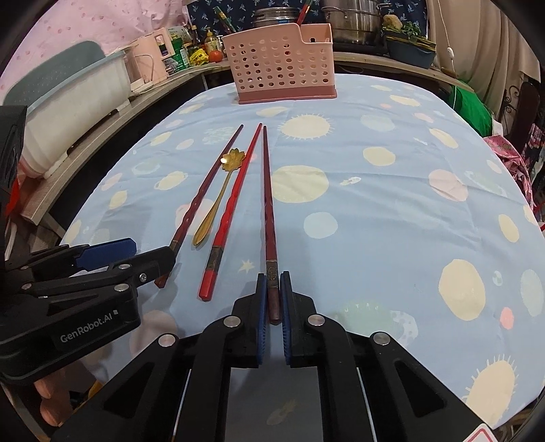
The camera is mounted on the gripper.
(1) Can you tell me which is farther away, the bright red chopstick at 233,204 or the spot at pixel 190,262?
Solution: the bright red chopstick at 233,204
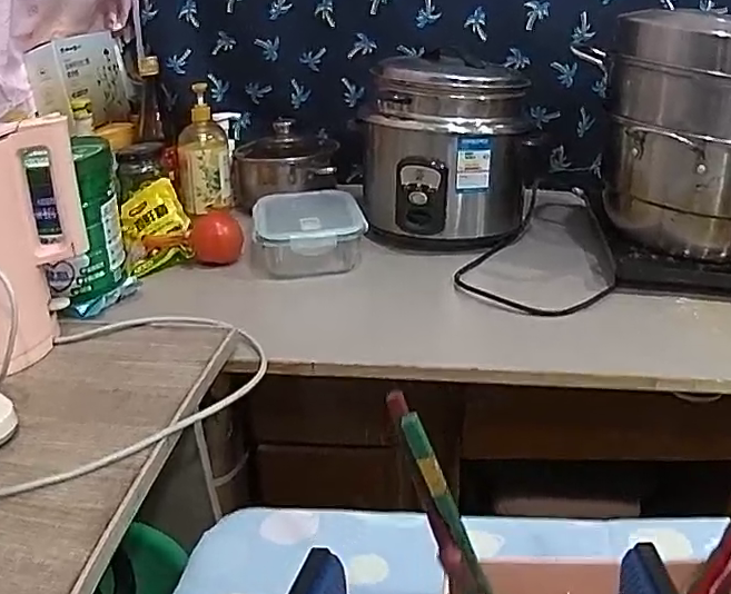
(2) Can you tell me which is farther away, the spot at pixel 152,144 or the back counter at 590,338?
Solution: the spot at pixel 152,144
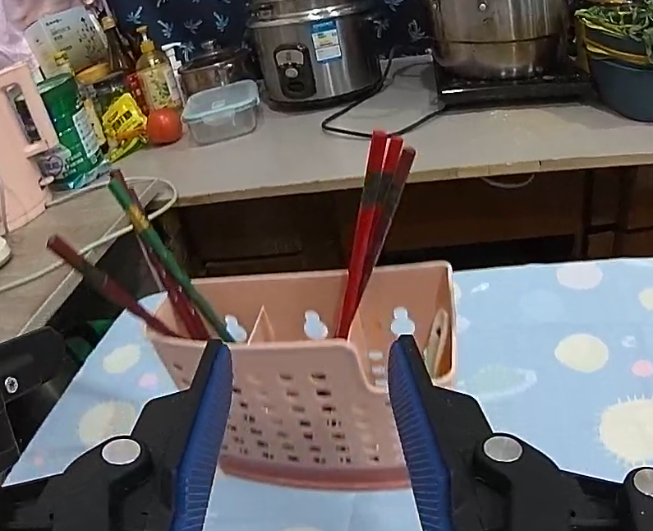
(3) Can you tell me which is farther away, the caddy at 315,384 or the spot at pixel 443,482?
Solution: the caddy at 315,384
